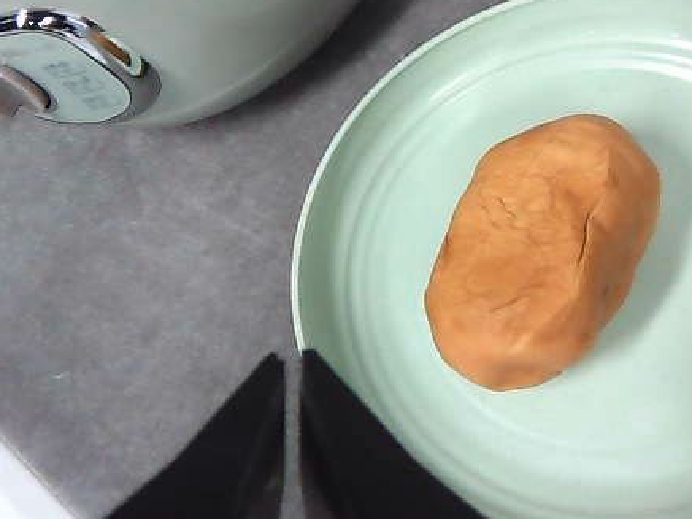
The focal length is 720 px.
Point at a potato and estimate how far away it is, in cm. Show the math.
Position in the image: (548, 249)
Edges: (485, 385), (597, 116)
Size in pixels = √((597 - 485)² + (385 - 116)²) = 291 px
Actual size ≈ 8.9 cm
Depth = focal length · actual size / size in pixels = 720 · 8.9 / 291 = 22.0 cm
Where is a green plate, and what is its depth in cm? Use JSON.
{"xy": [402, 143], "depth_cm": 29.2}
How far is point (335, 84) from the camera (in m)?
0.331
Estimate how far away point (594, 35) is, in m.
0.266
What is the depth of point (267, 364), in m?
0.118
